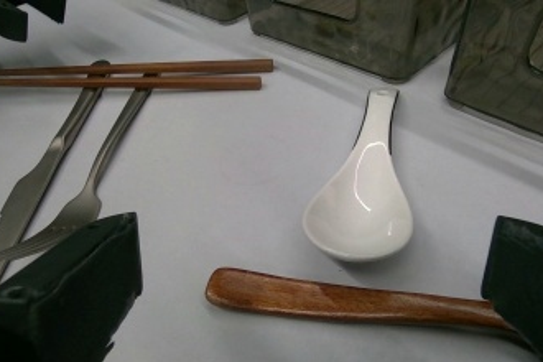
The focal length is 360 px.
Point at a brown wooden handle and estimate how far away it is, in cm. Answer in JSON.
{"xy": [242, 290], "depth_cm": 13.9}
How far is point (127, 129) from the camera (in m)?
0.234
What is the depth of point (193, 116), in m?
0.233
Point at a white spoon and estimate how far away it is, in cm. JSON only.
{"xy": [357, 218], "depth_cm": 14.6}
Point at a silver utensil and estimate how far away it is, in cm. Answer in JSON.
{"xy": [79, 213], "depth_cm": 18.6}
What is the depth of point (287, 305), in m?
0.133
